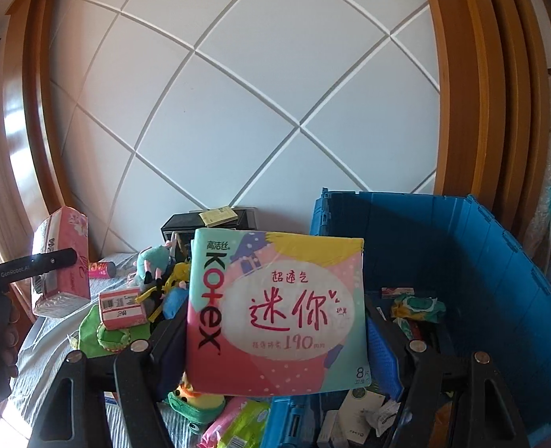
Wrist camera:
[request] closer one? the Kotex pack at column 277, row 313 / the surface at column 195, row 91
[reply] The Kotex pack at column 277, row 313
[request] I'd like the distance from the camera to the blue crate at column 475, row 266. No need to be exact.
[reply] 42 centimeters
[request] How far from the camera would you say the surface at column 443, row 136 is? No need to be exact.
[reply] 56 centimeters
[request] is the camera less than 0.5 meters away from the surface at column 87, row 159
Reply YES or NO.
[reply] NO
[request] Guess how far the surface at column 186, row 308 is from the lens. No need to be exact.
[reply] 9 centimeters
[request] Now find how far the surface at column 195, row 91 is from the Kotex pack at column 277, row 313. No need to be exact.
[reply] 78 centimeters
